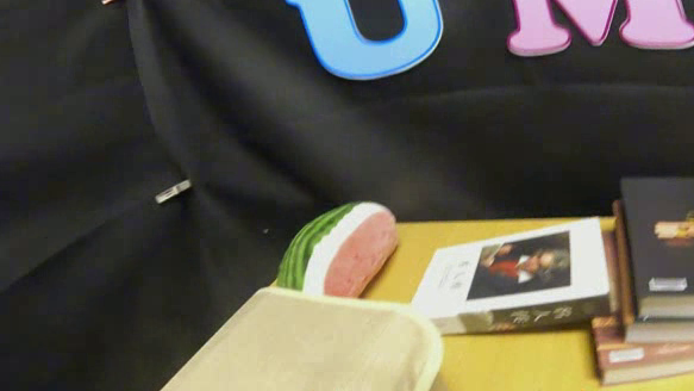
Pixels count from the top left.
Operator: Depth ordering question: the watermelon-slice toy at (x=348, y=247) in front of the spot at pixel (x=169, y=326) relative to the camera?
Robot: Yes.
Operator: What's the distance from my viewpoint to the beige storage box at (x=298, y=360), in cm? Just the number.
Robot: 30.2
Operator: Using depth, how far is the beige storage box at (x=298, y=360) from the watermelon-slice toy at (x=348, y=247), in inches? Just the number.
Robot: 12.6
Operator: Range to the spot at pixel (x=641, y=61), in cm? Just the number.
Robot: 53.1
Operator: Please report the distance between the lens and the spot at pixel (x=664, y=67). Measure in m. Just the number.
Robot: 0.510
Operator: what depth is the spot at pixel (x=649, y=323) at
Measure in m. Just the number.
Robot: 0.275
